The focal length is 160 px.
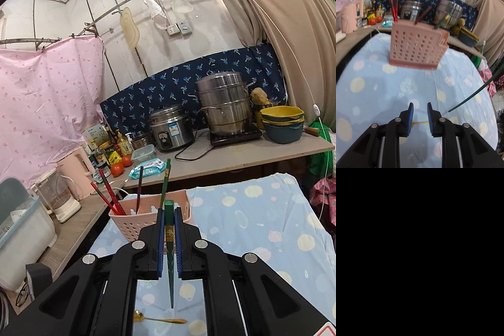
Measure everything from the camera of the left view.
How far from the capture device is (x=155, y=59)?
3.505 ft

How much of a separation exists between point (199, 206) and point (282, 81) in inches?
38.66

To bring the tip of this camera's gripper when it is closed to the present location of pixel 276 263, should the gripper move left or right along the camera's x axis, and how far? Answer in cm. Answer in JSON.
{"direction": "right", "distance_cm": 22.8}

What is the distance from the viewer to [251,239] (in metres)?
0.322

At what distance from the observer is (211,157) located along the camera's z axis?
745mm

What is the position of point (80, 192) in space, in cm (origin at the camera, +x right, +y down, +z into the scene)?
(-45.5, 12.0, 73.7)

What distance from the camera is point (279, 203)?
380mm

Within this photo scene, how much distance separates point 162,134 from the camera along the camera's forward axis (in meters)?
0.938

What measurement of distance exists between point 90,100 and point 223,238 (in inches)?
50.20

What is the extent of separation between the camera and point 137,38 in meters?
0.782

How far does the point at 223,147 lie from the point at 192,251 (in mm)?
794

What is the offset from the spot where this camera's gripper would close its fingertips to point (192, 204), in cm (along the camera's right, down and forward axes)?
(7.6, 8.0, 38.9)

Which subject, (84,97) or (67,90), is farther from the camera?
(84,97)

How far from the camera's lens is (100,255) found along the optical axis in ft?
1.360

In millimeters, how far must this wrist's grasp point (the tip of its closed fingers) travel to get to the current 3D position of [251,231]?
321

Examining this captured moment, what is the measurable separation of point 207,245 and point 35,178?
92.2cm

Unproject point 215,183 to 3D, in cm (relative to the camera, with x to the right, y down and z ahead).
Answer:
(21.1, 6.6, 68.5)

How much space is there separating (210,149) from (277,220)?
539 millimetres

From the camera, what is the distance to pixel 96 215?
571mm

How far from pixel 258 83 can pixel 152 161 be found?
0.883m

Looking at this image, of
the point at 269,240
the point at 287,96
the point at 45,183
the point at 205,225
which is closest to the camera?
the point at 269,240

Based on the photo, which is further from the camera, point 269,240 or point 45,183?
point 45,183

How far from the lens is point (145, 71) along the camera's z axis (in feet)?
3.714

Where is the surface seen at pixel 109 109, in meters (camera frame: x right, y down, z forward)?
(-0.501, -0.504, 1.261)

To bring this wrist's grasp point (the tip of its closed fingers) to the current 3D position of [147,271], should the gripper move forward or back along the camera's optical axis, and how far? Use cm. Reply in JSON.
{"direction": "back", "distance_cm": 6.7}

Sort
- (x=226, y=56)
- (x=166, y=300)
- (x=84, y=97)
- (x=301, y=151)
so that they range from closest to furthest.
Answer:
(x=166, y=300) → (x=301, y=151) → (x=226, y=56) → (x=84, y=97)

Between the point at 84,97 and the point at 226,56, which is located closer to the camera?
the point at 226,56
